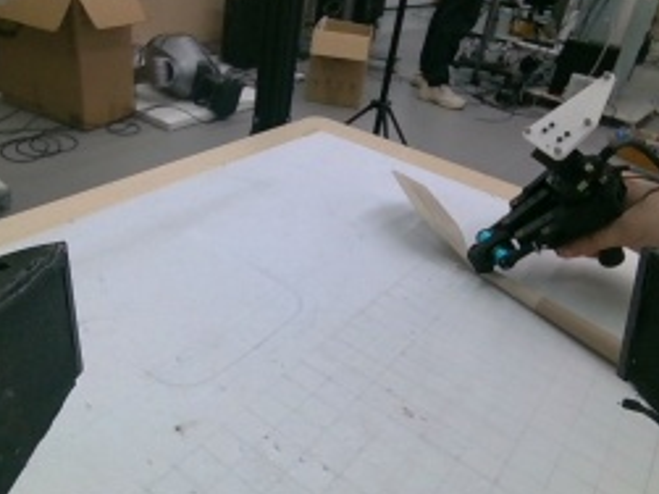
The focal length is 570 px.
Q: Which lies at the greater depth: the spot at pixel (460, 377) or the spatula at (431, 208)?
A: the spatula at (431, 208)
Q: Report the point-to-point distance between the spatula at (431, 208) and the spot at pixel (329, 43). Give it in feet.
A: around 8.1 feet
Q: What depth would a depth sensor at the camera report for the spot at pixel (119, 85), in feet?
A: around 7.6 feet
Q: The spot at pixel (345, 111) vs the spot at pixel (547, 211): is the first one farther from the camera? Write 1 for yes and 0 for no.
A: 1
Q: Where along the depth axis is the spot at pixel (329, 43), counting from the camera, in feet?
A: around 9.3 feet
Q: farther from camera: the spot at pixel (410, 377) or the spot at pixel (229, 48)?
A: the spot at pixel (229, 48)
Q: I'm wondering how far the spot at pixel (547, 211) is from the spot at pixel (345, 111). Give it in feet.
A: around 8.2 feet
